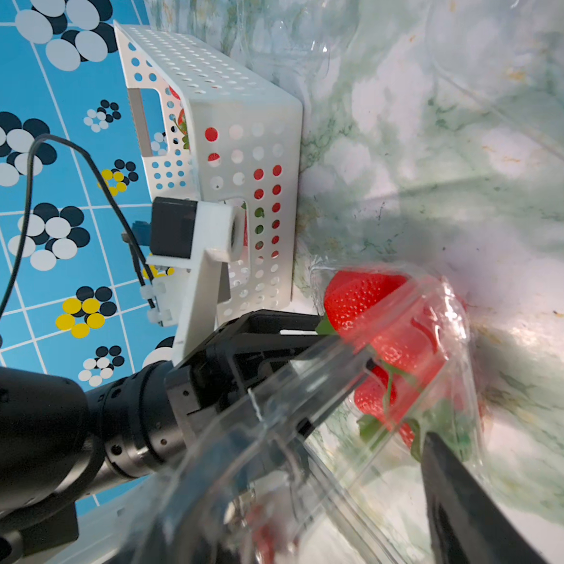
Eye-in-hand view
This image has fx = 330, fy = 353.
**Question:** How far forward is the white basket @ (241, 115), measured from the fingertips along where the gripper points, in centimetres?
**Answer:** 16.0 centimetres.

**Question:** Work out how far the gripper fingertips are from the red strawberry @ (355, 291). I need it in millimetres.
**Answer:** 84 millimetres.

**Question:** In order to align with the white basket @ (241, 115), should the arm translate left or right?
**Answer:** Left.

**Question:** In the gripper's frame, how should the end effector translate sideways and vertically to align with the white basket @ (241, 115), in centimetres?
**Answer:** 4.7 centimetres left; 7.6 centimetres up.

